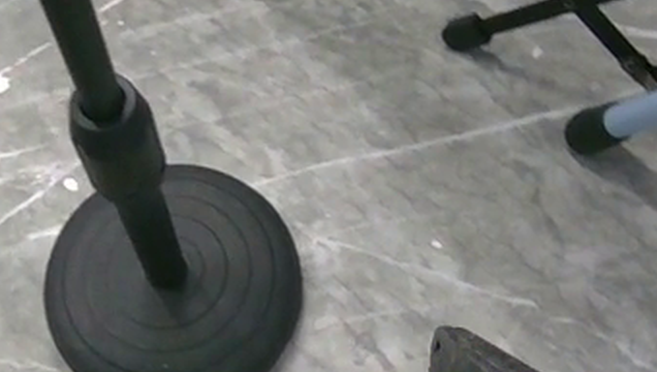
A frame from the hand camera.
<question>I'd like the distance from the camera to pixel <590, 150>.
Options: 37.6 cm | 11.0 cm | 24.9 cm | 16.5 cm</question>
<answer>37.6 cm</answer>
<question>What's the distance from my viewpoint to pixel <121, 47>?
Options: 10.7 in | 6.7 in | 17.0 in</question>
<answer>17.0 in</answer>
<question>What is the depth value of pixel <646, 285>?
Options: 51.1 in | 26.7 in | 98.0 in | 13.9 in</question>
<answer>13.9 in</answer>
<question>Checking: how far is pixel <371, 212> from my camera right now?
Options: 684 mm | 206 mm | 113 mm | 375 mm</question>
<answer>375 mm</answer>
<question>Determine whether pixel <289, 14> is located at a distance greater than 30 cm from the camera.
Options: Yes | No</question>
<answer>Yes</answer>
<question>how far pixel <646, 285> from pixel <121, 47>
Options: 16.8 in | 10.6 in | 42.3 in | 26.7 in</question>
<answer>10.6 in</answer>
